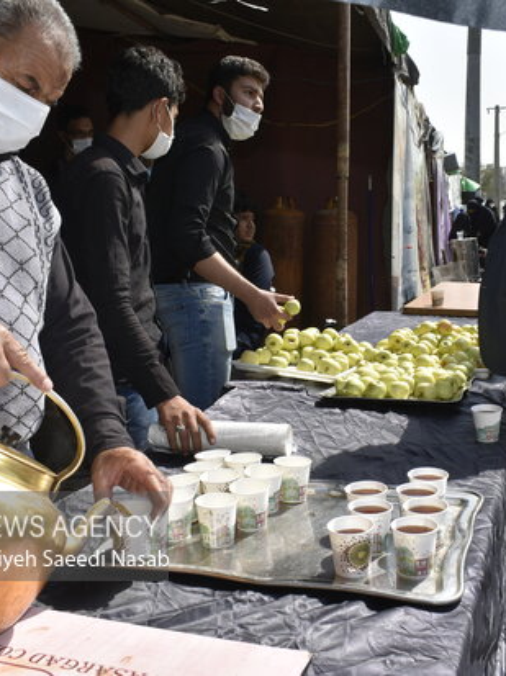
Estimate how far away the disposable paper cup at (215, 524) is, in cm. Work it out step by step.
Edges: (216, 491), (216, 549)
True span ≈ 11.5 cm
Apparent span = 549 - 491 = 58 px
Focal length ≈ 770 px
Distance from the camera = focal length · true span / apparent span = 770 · 11.5 / 58 = 152.7 cm
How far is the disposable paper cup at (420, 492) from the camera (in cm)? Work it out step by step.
Edges: (396, 495), (435, 486)
True span ≈ 9.1 cm
Apparent span = √((435 - 396)² + (495 - 486)²) = 40 px
Distance from the camera = focal length · true span / apparent span = 770 · 9.1 / 40 = 175.2 cm
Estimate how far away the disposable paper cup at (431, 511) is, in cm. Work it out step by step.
Edges: (403, 502), (451, 532)
True span ≈ 12.0 cm
Apparent span = √((451 - 403)² + (532 - 502)²) = 57 px
Distance from the camera = focal length · true span / apparent span = 770 · 12.0 / 57 = 162.1 cm
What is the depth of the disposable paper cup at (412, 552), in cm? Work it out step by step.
Edges: (414, 515), (414, 581)
True span ≈ 12.2 cm
Apparent span = 581 - 515 = 66 px
Distance from the camera = focal length · true span / apparent span = 770 · 12.2 / 66 = 142.3 cm
